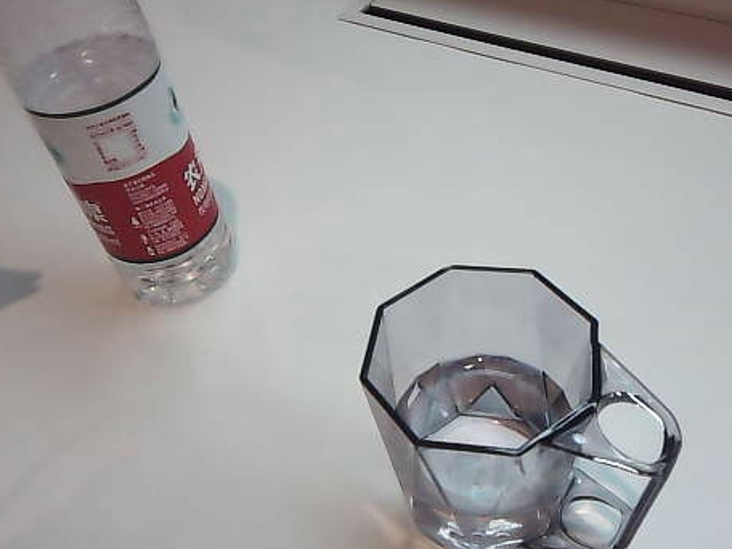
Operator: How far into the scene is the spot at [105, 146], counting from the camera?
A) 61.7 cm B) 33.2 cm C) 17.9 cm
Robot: B) 33.2 cm
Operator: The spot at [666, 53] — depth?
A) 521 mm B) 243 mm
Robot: A) 521 mm
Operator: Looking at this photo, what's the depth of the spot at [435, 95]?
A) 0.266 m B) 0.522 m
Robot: B) 0.522 m
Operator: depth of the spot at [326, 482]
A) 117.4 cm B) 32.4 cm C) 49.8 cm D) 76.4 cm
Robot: B) 32.4 cm
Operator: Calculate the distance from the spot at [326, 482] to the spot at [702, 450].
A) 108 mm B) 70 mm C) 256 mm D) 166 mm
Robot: D) 166 mm
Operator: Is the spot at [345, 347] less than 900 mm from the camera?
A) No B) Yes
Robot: B) Yes
